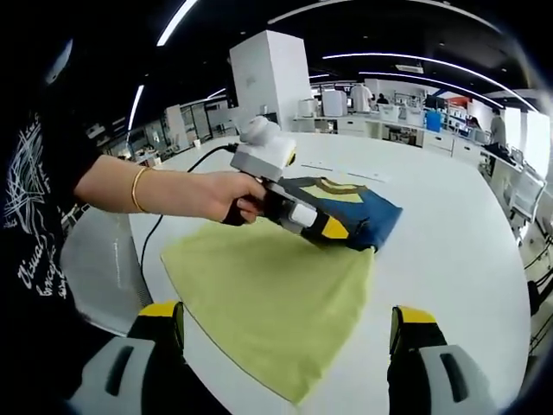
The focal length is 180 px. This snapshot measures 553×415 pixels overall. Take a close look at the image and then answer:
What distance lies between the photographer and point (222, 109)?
5209mm

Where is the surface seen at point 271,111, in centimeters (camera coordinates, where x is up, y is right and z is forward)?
(180.0, -21.9, 256.9)

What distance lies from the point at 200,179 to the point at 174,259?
20.5 cm

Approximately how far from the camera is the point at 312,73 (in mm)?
4770

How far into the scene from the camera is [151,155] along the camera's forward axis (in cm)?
375.5

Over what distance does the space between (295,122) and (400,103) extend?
4705 mm

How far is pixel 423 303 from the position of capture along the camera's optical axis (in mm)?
169

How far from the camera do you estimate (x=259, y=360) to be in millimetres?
154

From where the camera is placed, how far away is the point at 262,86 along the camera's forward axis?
2357mm

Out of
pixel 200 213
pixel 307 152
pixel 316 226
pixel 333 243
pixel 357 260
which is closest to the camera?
pixel 200 213

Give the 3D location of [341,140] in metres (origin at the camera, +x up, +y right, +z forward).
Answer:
(0.449, 0.311, 0.894)

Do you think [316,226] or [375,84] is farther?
[375,84]

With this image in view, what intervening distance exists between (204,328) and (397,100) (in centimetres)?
716.8

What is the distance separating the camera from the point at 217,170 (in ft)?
2.37

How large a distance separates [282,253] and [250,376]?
189 millimetres

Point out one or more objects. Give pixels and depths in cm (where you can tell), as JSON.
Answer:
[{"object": "black cable", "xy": [203, 159]}, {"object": "garment", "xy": [367, 214], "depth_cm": 32.9}, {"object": "round white table", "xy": [458, 259]}, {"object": "yellow-green template sheet", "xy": [276, 294], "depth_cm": 22.7}]

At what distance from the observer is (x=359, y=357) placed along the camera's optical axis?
14.1cm

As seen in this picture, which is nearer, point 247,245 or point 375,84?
point 247,245
